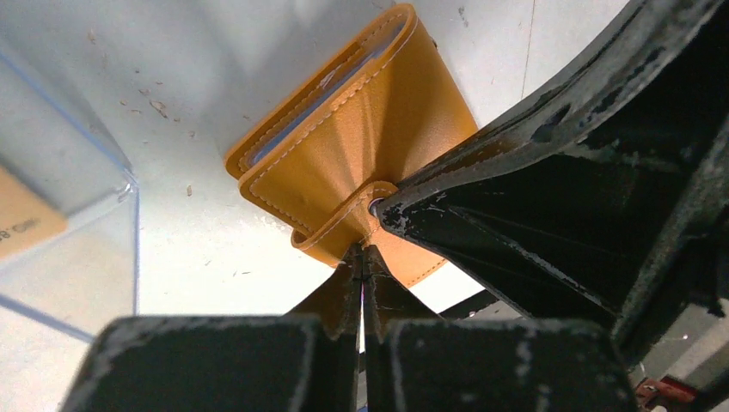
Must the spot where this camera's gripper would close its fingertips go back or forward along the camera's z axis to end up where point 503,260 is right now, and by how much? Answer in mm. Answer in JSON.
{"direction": "back", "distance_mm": 39}

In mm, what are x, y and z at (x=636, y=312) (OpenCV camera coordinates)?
(52, 20, 71)

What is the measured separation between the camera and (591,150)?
0.215 ft

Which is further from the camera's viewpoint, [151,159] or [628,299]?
[151,159]

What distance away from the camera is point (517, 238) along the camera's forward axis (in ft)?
0.324

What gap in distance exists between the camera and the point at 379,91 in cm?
11.1

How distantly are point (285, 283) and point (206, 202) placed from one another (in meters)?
0.058

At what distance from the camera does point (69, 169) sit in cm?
10.1

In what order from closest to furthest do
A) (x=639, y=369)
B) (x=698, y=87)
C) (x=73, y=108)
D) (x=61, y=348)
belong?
1. (x=698, y=87)
2. (x=639, y=369)
3. (x=73, y=108)
4. (x=61, y=348)

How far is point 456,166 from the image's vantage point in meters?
0.101

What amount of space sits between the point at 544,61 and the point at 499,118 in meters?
0.072

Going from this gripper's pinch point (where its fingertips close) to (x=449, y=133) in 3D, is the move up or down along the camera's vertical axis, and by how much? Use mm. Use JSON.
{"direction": "up", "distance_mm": 46}

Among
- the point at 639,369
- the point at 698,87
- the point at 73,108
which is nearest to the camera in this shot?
the point at 698,87

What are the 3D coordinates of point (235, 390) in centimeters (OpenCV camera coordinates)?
(-1.1, 1.5, 3.0)

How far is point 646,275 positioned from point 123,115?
0.421 feet

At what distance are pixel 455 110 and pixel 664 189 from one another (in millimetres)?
76

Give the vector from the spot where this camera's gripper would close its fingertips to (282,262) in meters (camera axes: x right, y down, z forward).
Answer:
(-0.035, 0.005, 0.010)

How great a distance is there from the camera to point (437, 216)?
11.7cm

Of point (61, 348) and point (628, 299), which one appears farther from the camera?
point (61, 348)

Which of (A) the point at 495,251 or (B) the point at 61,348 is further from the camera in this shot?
(B) the point at 61,348

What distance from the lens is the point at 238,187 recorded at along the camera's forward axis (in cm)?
11.6

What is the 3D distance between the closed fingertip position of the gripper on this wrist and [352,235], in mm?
11

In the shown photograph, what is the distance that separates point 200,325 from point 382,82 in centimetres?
9.2

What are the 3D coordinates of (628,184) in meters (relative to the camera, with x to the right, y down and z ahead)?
(0.051, -0.004, 0.072)

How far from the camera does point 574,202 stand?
84mm

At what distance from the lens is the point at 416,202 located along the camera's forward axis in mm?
117
